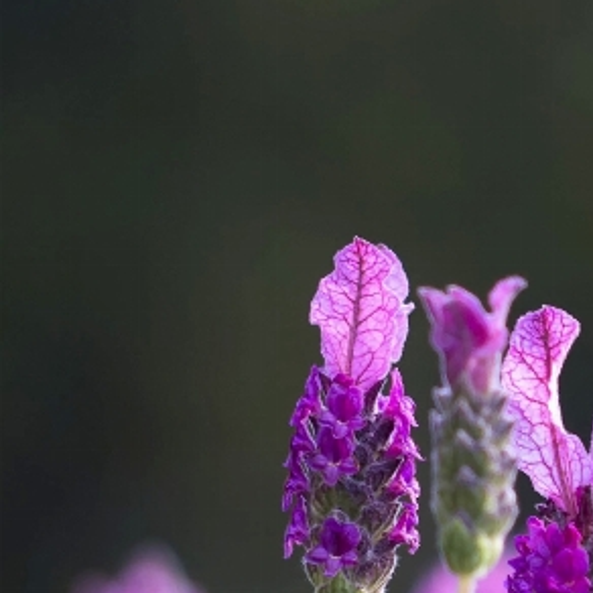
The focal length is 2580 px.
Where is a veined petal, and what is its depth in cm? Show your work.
Location: (543, 403)
Edges: (535, 311), (557, 504)
Size in pixels = √((557 - 535)² + (504 - 311)²) = 194 px
Physical size ≈ 2.2 cm
Distance = focal length × physical size / size in pixels = 2580 × 2.2 / 194 = 29.3 cm
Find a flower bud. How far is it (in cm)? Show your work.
Location: (472, 427)
Edges: (466, 291), (474, 573)
Size in pixels = √((474 - 466)² + (573 - 291)²) = 282 px
Physical size ≈ 2.9 cm
Distance = focal length × physical size / size in pixels = 2580 × 2.9 / 282 = 26.5 cm
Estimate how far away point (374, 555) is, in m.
0.301
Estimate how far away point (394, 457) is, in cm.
30.1
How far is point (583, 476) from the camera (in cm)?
29.9
